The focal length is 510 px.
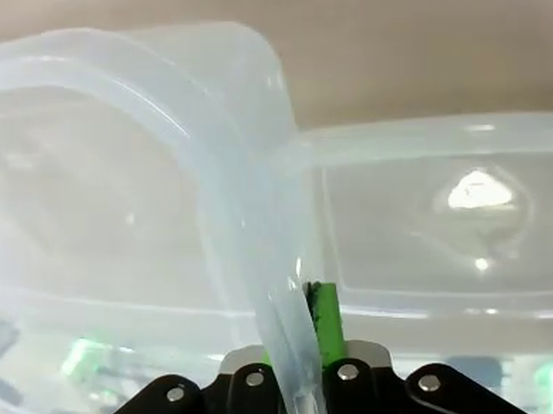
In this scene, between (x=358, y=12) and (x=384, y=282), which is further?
(x=384, y=282)

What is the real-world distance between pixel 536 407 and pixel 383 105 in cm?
30.3

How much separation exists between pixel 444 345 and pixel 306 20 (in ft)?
0.919

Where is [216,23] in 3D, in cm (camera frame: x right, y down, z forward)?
(-4.2, -12.6, 33.8)

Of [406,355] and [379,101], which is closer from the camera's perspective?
[379,101]

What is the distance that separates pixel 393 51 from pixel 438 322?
21.9 cm

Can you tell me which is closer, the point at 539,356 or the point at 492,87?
the point at 492,87

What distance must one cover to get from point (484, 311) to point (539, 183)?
116 millimetres

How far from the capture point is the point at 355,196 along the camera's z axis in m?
0.369

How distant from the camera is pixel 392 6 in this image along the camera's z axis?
0.297m

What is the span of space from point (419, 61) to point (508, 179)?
100 millimetres

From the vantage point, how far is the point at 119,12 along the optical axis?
35.7 cm

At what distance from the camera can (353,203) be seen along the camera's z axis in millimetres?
372

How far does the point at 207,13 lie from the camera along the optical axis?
33.7 cm

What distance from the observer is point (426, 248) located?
0.370 metres

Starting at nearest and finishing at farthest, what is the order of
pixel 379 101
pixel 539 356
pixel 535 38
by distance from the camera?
pixel 535 38 < pixel 379 101 < pixel 539 356

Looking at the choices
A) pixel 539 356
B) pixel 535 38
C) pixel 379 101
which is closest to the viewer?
pixel 535 38

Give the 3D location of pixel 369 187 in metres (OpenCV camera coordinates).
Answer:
(0.066, -0.014, 0.362)

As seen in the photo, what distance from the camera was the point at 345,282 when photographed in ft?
1.336

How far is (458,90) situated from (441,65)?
0.76 inches

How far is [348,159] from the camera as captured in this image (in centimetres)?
35.7

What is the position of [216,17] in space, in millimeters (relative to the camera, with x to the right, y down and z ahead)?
(-42, -130, 337)

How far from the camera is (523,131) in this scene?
0.306 metres
